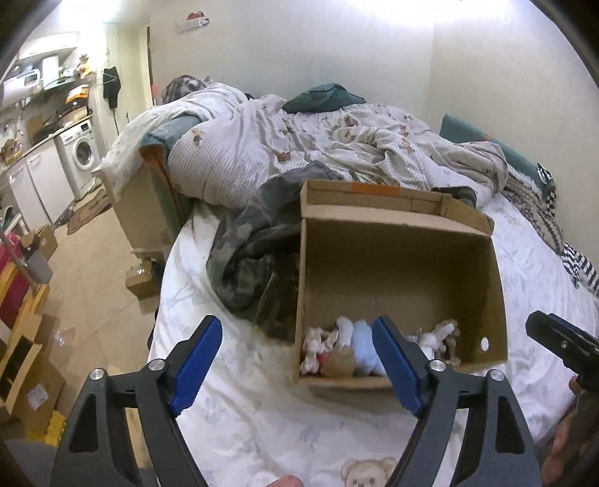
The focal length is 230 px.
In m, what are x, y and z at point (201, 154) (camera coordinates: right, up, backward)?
(-0.201, 0.211, -0.421)

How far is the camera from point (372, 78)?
49.03 inches

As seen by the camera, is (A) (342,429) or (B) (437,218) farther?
(B) (437,218)

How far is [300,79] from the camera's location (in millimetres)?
1249

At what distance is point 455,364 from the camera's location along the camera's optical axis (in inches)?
9.89

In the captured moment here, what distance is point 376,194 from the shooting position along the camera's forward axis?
0.420 meters

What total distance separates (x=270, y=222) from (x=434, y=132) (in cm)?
135.7

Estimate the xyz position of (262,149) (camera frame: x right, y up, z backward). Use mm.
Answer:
(-93, 283, -569)

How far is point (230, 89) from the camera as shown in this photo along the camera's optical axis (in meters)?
0.982

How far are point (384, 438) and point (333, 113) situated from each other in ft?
4.857

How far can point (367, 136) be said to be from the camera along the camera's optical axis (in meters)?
0.645

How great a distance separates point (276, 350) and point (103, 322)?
102.4 centimetres

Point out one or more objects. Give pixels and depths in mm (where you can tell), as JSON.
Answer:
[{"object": "open cardboard box", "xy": [404, 259], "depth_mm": 341}, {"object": "rumpled bear-print duvet", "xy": [318, 150]}, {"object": "dark camouflage garment", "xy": [255, 259], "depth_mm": 354}, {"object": "washing machine", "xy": [81, 156]}]

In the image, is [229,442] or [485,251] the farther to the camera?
[485,251]

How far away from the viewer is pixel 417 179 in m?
0.464

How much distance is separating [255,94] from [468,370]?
171.9cm

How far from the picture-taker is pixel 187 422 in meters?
0.207

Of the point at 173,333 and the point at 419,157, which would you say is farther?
the point at 419,157
